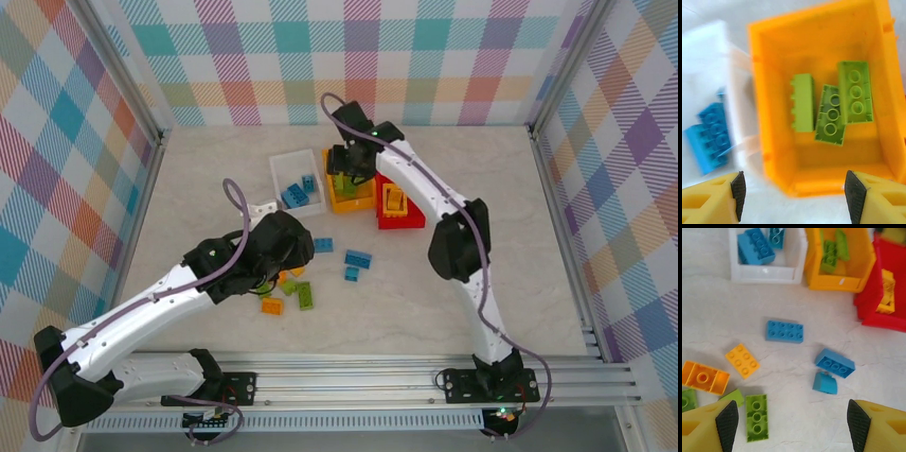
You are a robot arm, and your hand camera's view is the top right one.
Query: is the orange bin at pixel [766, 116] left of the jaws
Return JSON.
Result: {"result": true}
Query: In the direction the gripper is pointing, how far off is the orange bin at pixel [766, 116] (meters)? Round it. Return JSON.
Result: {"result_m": 0.08}
